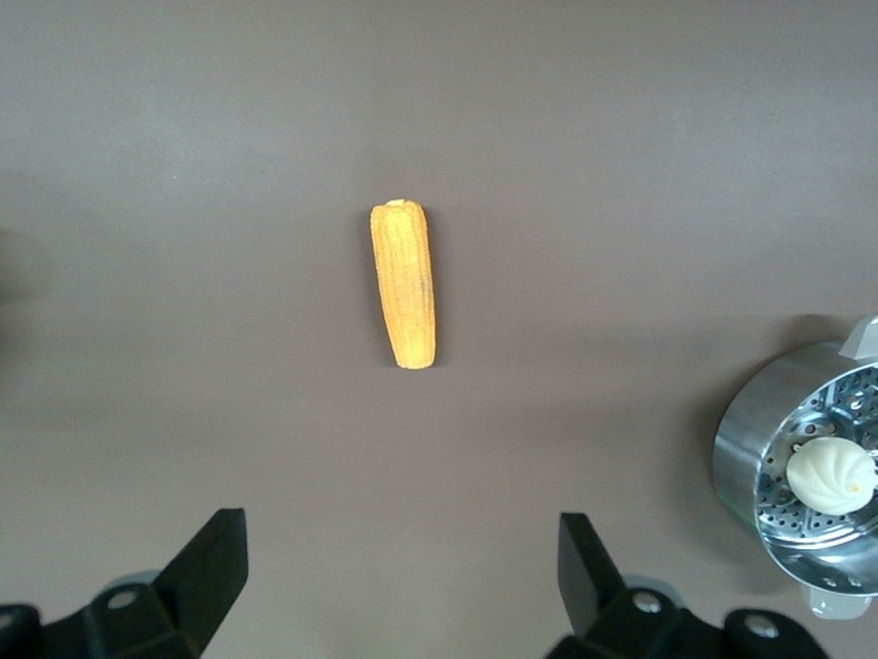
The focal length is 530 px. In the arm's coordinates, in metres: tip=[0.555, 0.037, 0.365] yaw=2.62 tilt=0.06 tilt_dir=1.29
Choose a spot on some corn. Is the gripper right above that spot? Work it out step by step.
Corn: at (401, 246)
Going straight down, the gripper lands at: (421, 333)
Offset right in the picture ≈ -0.017 m
Offset up in the picture ≈ 0.080 m
Picture right, in the arm's axes = (cos(yaw), sin(yaw)) = (cos(2.62), sin(2.62)) = (-0.867, 0.498)
Picture up, in the arm's axes = (-sin(yaw), cos(yaw)) = (-0.498, -0.867)
Move = offset right × picture right + offset up × picture up = -0.017 × (-0.867, 0.498) + 0.080 × (-0.498, -0.867) = (-0.025, -0.078) m
Target = tip + move = (0.555, 0.037) + (-0.025, -0.078) = (0.530, -0.041) m
Distance to move = √((-0.025)² + (-0.078)²) = 0.082 m
Lined up (within 0.02 m)? 0.082 ≥ 0.02, so no
